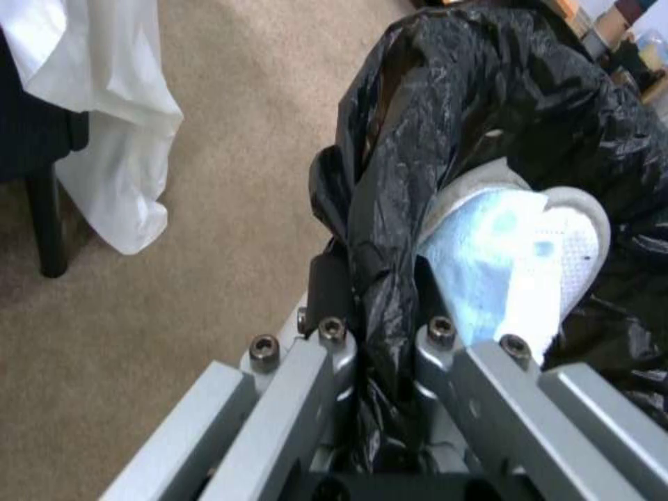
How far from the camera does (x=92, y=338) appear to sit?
43.0 cm

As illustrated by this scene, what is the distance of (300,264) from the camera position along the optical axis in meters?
0.64

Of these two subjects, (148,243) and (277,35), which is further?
(277,35)

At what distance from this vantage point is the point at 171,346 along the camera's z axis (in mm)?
474

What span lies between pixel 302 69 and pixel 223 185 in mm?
398

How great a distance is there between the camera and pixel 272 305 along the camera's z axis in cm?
58.0

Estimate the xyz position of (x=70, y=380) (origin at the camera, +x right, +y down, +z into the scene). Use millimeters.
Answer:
(-320, 118, 402)

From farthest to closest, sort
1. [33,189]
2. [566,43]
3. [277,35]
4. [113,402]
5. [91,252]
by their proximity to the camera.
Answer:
[277,35] > [91,252] > [113,402] > [33,189] > [566,43]

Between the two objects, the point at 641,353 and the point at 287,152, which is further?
the point at 287,152

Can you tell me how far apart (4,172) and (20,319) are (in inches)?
7.85

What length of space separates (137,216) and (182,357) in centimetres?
16.1

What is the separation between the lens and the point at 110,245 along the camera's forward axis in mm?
470

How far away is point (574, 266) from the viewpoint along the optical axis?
202 millimetres

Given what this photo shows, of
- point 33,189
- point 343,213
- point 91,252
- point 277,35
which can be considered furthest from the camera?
point 277,35

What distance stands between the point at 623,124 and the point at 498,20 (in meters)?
0.10

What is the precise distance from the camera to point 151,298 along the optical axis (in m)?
0.48

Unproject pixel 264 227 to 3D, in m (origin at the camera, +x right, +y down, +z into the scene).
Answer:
(-0.133, -0.032, 0.634)

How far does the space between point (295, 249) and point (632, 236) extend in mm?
516

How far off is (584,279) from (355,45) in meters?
1.03

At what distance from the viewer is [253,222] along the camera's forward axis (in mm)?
626

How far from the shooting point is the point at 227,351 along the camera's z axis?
0.51 metres

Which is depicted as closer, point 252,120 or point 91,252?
point 91,252

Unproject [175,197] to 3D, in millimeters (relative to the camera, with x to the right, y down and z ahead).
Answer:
(-270, -67, 564)
